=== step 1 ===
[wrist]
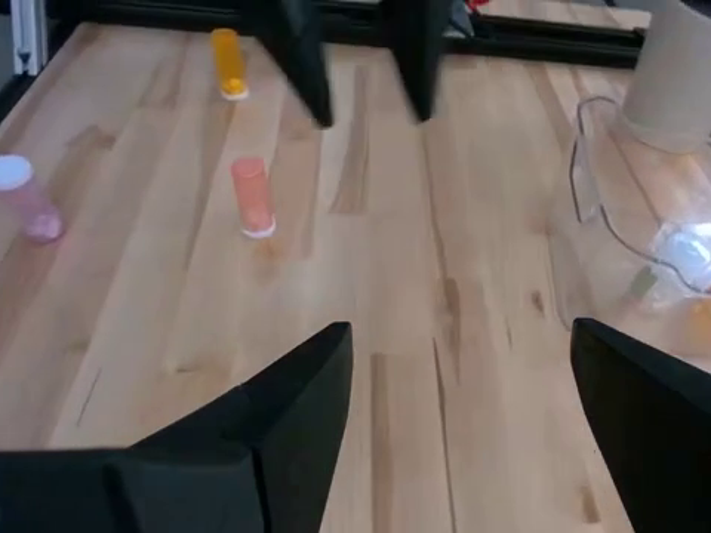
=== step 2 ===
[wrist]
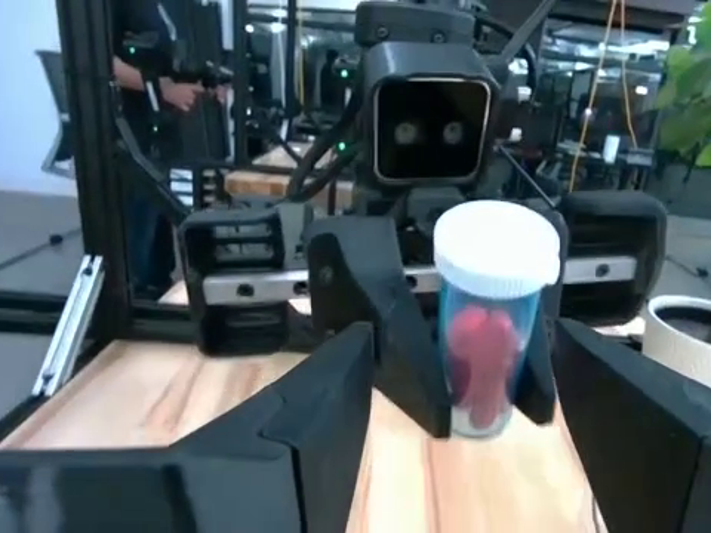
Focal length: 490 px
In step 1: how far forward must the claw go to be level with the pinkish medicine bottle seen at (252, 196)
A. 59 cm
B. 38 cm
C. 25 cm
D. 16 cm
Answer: C
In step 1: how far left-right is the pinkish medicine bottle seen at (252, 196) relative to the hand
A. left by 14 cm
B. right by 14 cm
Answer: A
